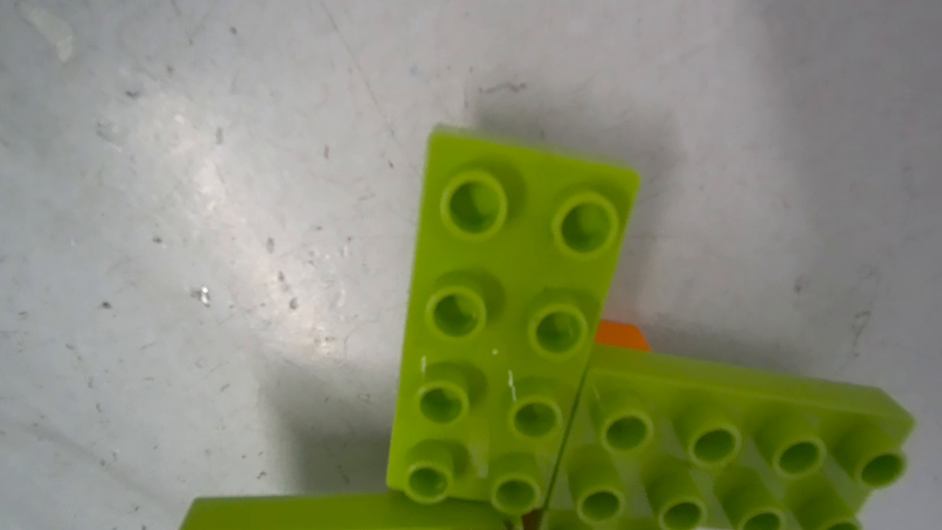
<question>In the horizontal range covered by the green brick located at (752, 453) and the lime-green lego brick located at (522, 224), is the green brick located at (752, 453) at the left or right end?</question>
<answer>Right</answer>
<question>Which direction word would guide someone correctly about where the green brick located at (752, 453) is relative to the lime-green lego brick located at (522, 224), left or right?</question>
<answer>Right</answer>
